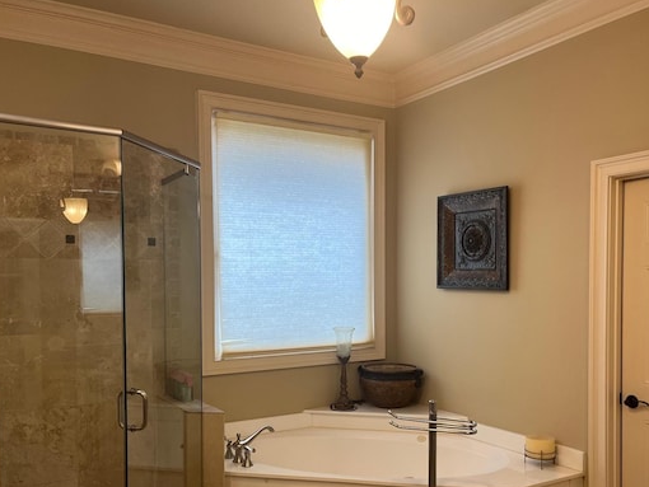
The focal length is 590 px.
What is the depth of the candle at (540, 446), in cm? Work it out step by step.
Edges: (524, 447), (556, 447)
True span ≈ 16.3 cm
Span in pixels = 556 − 524 = 32 px
Distance from the camera = focal length × true span ÷ span in pixels = 590 × 16.3 ÷ 32 = 300.5 cm
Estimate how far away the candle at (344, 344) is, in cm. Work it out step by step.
Edges: (344, 326), (344, 359)
True span ≈ 21.3 cm
Span in pixels = 359 − 326 = 33 px
Distance from the camera = focal length × true span ÷ span in pixels = 590 × 21.3 ÷ 33 = 380.8 cm
